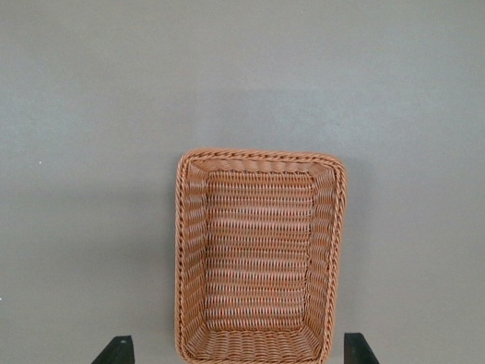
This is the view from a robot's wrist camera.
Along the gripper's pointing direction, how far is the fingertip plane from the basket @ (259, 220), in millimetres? approximately 420 millimetres
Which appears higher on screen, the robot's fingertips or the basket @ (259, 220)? the basket @ (259, 220)
